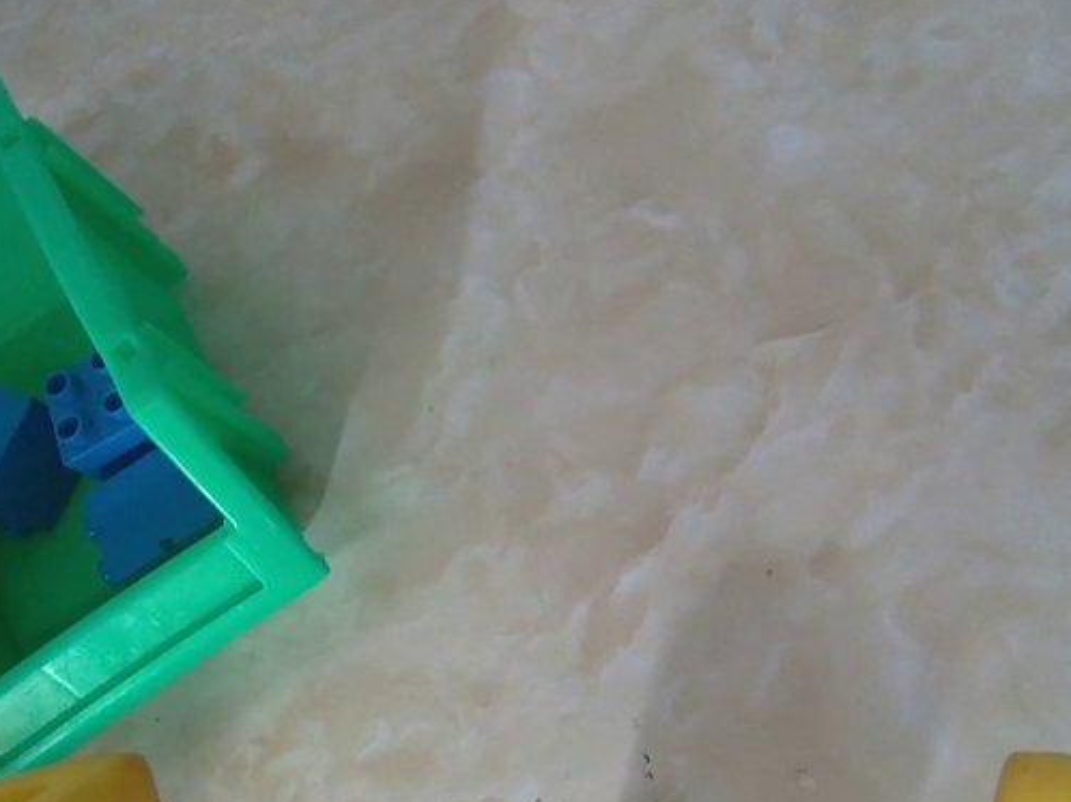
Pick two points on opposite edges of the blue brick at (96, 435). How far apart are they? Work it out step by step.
True span ≈ 3.4 cm
Edge pixels: (60, 372), (117, 470)
Span in pixels = sqrt((117 - 60)^2 + (470 - 372)^2) = 113 px
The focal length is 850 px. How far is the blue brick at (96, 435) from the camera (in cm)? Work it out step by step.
Distance = focal length * true span / span in pixels = 850 * 3.4 / 113 = 25.6 cm
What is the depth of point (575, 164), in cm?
29.2
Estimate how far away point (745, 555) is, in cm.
24.1
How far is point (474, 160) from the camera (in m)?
0.302
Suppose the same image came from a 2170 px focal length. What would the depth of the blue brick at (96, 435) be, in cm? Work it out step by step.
Distance = focal length * true span / span in pixels = 2170 * 3.4 / 113 = 65.3 cm
